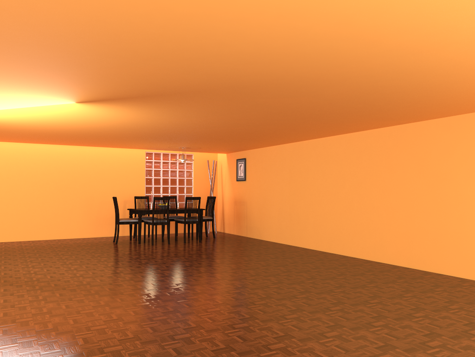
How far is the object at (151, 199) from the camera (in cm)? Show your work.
Endpoints: (151, 193), (150, 207)
Actual size ≈ 25.6 cm
Size in the image = sqrt((151 - 150)^2 + (207 - 193)^2) = 14 px
Focal length ≈ 410 px
Distance = focal length * actual size / size in the image = 410 * 25.6 / 14 = 749.7 cm
